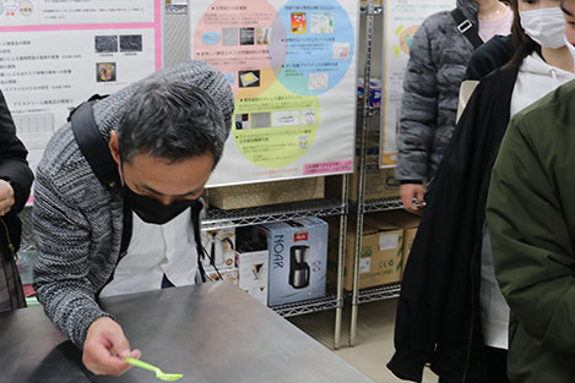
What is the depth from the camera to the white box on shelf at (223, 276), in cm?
341.7
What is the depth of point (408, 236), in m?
3.873
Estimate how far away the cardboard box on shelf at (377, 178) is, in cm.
365.8
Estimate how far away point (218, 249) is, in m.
3.375
